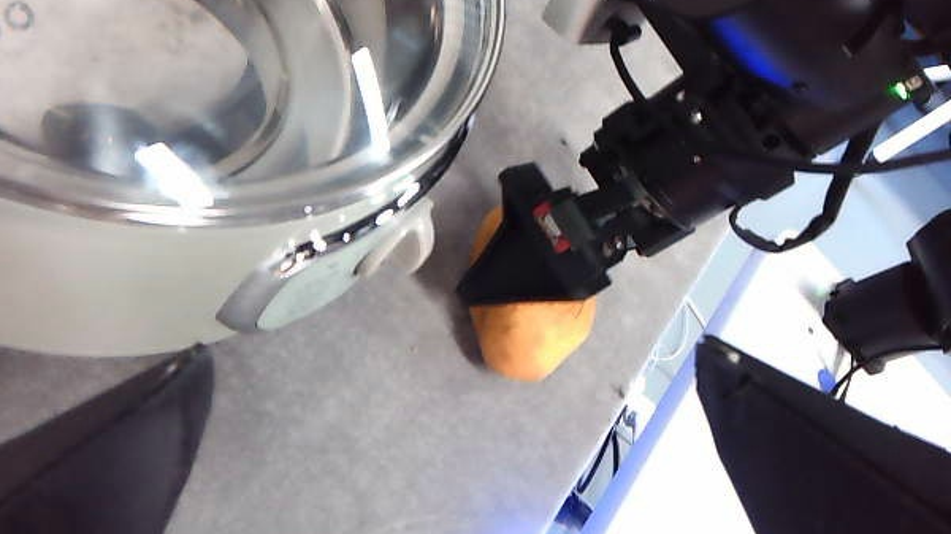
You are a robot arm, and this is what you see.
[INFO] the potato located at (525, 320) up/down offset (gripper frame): 96 mm down.
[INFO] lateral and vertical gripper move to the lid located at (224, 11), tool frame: 110 mm left / 43 mm up.
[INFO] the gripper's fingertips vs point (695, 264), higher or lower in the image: Lower.
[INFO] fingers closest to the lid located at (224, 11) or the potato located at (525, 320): The potato.
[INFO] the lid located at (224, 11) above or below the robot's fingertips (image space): Above.
